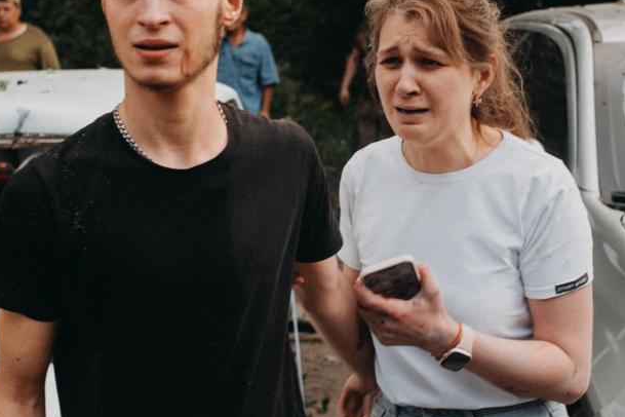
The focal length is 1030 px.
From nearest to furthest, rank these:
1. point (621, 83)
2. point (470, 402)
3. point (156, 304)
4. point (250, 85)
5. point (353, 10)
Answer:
point (156, 304) < point (470, 402) < point (621, 83) < point (250, 85) < point (353, 10)

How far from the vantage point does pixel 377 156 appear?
2384 mm

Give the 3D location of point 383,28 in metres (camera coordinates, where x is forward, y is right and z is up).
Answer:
(2.29, 0.16, 0.40)

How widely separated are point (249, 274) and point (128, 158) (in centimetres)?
30

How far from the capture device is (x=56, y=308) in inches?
71.9

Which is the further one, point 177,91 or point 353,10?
point 353,10

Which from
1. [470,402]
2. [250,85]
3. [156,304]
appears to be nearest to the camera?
[156,304]

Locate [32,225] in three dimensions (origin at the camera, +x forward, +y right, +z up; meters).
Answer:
(1.79, -0.47, -0.03)

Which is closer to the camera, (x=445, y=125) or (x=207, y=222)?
(x=207, y=222)

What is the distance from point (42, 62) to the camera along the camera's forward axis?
861cm

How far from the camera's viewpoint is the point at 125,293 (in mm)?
1805

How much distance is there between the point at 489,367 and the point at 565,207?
363 mm

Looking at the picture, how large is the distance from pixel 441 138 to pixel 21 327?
0.95 meters

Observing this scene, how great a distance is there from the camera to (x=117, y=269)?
180cm

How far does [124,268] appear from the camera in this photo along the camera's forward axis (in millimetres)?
1798

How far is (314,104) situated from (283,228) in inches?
709

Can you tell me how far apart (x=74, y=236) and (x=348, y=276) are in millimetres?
783

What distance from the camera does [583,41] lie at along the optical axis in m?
4.02

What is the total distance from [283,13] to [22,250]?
19.7 metres

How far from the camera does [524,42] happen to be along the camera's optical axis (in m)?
4.70

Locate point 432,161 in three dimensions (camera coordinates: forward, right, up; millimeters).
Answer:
(2263, 264, 103)

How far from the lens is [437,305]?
6.62 ft

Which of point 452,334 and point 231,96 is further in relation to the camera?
point 231,96
